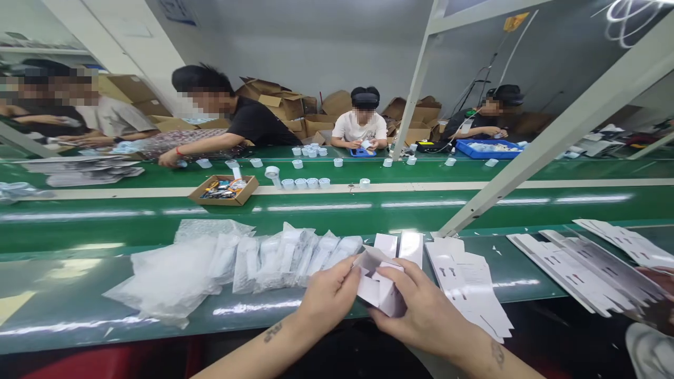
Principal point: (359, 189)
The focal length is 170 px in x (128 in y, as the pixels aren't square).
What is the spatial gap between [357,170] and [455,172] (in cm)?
75.9

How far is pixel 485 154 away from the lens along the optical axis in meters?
1.20

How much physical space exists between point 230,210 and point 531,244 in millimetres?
1275

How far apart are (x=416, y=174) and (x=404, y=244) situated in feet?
2.67

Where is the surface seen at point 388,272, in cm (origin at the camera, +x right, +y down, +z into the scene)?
(4.0, 15.4, 23.3)

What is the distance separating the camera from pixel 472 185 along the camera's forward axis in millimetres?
996

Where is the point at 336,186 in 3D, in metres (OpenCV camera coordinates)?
(-0.123, -0.018, 0.880)

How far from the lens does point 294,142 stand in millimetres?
1344

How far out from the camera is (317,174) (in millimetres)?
1085

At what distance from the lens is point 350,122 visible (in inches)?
51.13

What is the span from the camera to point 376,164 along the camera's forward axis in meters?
1.13

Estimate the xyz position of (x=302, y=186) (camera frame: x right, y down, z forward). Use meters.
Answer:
(-0.295, -0.023, 0.854)

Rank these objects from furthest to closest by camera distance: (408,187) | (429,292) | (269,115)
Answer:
(269,115) → (408,187) → (429,292)

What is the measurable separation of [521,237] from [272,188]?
1159 millimetres

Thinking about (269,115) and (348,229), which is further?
(269,115)

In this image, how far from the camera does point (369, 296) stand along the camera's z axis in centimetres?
21.8

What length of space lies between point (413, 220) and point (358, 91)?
1.08 m

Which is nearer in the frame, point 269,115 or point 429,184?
point 429,184

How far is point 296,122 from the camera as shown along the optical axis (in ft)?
9.34

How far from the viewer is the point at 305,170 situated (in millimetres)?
1078

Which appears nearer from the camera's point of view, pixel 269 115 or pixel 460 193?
pixel 460 193

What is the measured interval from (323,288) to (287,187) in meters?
0.73

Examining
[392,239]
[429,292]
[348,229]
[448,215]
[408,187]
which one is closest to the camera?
[429,292]
